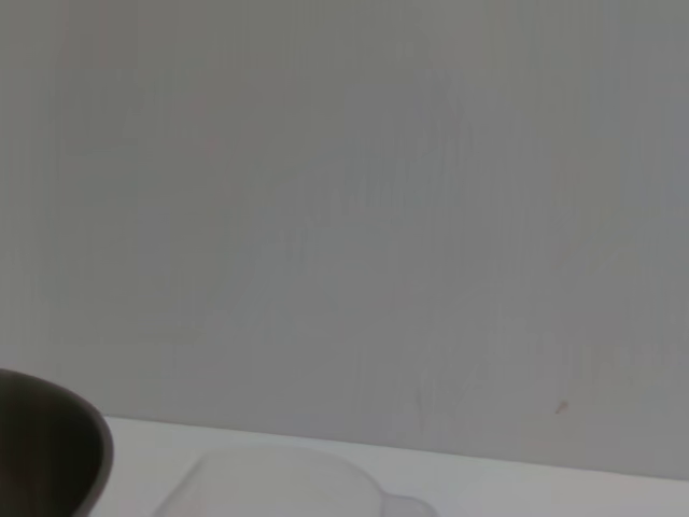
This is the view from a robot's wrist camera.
Measured from the camera, the surface at 452,298 is 41.0cm away.
The distance from the camera to the surface at 360,233 is 40.9cm.
The scene depth at the surface at 309,263 is 41.9cm.
Seen from the camera, the surface at 5,336 lies at a depth of 46.8cm.
The distance from the camera to the surface at 572,416 is 41.8cm.
Measured from the camera, the surface at 444,121 is 38.4cm away.
